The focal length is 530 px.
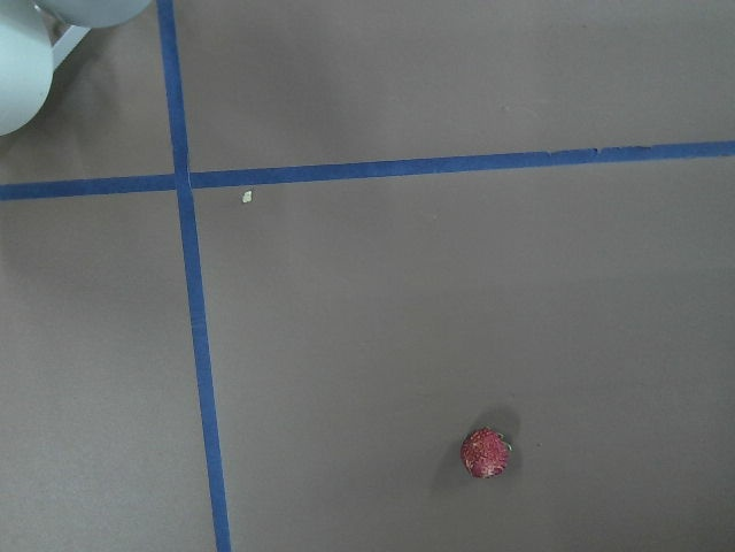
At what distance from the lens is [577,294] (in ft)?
1.18

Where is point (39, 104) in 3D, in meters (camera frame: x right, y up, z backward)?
(-0.156, 0.083, -0.252)

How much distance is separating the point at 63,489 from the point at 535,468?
0.32 metres

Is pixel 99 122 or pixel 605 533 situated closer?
pixel 99 122

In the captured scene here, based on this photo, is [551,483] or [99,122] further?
[551,483]

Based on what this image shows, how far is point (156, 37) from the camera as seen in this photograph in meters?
0.32

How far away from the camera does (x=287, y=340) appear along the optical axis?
0.35 m

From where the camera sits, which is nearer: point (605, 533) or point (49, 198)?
point (49, 198)

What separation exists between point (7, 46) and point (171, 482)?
0.27 metres

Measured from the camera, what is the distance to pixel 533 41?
335 millimetres

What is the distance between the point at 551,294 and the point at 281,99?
8.49 inches

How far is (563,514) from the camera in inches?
14.93

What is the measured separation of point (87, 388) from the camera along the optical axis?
347mm

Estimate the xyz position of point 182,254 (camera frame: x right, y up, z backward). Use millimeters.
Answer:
(-118, 16, -339)

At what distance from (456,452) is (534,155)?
20.5 cm

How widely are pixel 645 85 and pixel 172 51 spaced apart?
29.8 centimetres

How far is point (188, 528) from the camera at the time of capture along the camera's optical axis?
0.36 meters

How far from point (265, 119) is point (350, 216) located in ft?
0.26

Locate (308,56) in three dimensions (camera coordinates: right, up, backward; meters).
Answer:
(-0.037, 0.136, -0.328)

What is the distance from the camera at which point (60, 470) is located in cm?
35.3

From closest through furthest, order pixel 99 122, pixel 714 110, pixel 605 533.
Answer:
pixel 99 122 < pixel 714 110 < pixel 605 533

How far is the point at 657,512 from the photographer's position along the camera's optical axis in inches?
15.11

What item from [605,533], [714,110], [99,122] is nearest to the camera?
[99,122]
